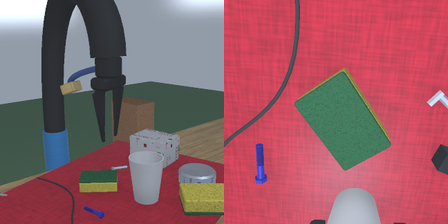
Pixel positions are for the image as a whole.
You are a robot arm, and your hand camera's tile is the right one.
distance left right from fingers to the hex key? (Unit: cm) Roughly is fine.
9 to the right
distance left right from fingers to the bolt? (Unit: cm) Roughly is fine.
12 to the left
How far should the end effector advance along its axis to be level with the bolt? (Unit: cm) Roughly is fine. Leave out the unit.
11
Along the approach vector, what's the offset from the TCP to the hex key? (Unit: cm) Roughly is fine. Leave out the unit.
12
